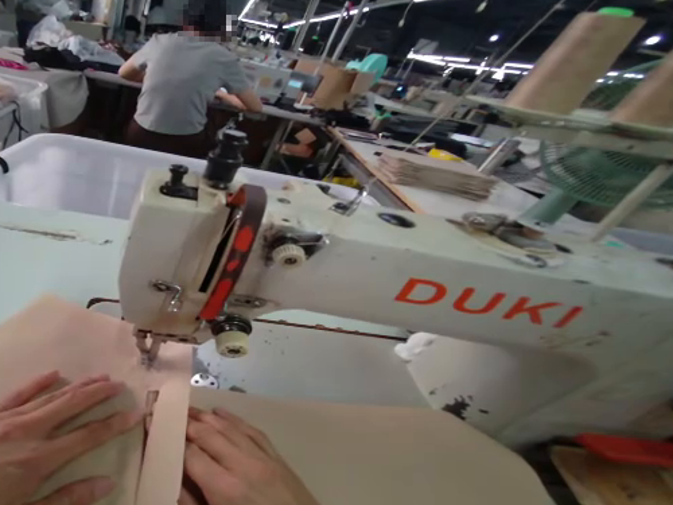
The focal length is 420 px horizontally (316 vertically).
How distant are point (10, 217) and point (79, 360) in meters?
0.31

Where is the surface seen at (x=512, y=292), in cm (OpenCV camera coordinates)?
(9.0, 2.9, 27.8)

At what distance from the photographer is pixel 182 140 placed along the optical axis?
1.68 metres

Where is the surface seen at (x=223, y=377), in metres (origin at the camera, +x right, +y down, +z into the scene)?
(-0.094, 0.143, 0.347)

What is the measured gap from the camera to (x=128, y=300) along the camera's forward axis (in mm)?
224

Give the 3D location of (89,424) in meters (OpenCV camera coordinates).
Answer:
(-0.154, 0.150, 0.232)

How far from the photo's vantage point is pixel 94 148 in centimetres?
104.5

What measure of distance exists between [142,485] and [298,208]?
237 mm

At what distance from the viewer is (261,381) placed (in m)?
0.36

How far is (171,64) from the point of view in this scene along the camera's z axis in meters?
1.44

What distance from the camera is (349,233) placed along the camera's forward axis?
0.24 metres

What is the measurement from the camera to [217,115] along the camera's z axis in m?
2.25

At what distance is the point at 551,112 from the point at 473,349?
303 mm

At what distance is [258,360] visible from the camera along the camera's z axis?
1.273 feet

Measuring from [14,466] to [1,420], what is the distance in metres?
0.04

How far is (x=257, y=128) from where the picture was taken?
2175 mm
